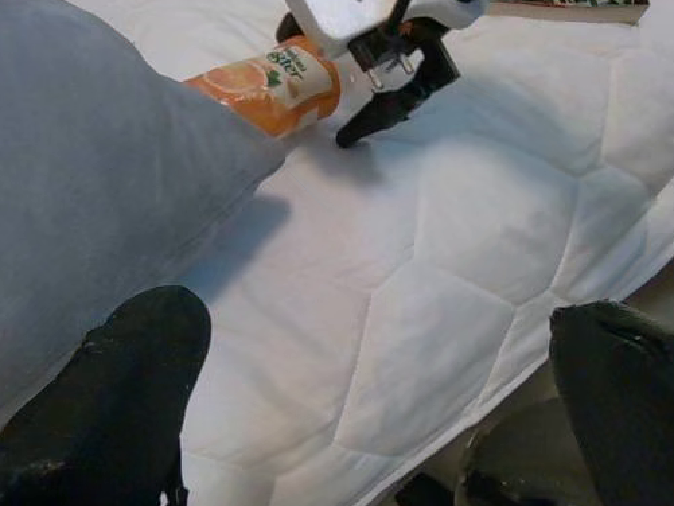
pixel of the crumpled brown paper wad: Not found.
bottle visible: Yes.
